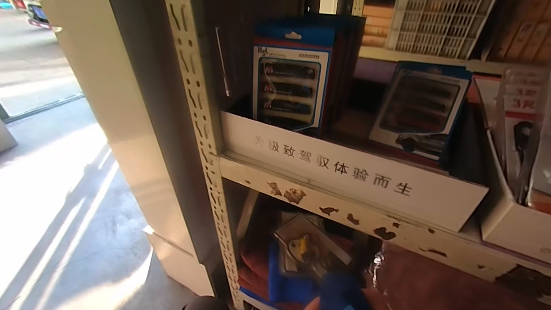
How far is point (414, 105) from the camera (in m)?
0.469
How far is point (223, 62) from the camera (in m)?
0.476
